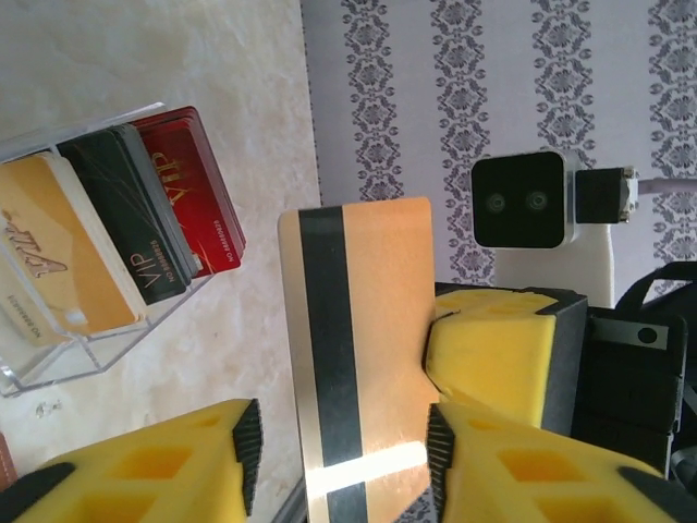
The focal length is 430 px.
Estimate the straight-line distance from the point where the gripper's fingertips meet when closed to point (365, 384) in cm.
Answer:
1.6

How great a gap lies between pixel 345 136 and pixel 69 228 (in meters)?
0.548

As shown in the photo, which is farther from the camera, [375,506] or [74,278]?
[74,278]

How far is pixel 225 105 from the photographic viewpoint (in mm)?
401

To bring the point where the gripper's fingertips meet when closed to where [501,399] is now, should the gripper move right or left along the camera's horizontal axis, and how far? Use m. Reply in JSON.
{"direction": "right", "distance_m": 0.044}

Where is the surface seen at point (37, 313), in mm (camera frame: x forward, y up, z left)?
(202, -23, 145)

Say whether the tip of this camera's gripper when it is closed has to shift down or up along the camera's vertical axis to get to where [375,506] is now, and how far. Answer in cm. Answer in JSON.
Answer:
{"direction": "down", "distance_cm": 3.0}

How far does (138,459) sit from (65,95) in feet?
0.821

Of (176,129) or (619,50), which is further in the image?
(619,50)

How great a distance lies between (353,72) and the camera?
667 mm

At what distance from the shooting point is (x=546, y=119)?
59.2cm

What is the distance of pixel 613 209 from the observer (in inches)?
6.60

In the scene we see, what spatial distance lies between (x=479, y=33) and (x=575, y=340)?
59.7 cm

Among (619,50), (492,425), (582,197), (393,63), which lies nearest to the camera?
(492,425)

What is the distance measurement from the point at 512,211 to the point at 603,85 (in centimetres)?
51.6

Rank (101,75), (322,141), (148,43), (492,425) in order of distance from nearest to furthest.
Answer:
(492,425) → (101,75) → (148,43) → (322,141)

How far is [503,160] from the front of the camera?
18.5cm

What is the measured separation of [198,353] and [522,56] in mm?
571

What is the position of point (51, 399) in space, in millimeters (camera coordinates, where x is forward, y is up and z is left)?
(225, -71, 154)

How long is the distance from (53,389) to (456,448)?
0.769 ft

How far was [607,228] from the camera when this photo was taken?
176mm

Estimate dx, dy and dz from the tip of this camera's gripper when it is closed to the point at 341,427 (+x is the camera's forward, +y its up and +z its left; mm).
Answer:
(12, -6, 1)

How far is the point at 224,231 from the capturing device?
24.8cm

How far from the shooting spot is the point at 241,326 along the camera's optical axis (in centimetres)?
40.4

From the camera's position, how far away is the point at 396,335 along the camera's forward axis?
114mm

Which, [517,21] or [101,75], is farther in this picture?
[517,21]

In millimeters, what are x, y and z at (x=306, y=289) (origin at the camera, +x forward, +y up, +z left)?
(96, -5, 8)
